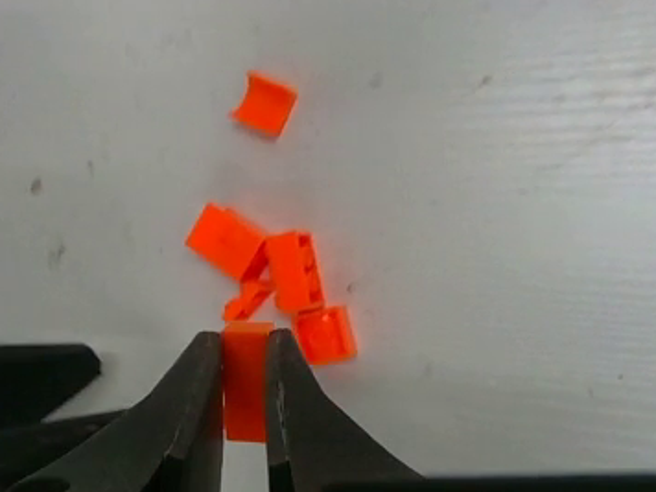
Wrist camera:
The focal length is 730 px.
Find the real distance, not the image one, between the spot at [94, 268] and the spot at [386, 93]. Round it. 12 centimeters
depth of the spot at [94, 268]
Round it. The spot at [94, 268] sits about 25 centimeters away.
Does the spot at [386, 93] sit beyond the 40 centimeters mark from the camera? nope
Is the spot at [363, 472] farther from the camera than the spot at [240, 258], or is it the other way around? The spot at [240, 258] is further away.
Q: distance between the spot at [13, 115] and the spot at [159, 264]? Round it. I get 8 centimeters.
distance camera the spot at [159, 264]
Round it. 25 centimeters or so.
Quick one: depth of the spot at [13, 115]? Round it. Estimated at 26 centimeters.
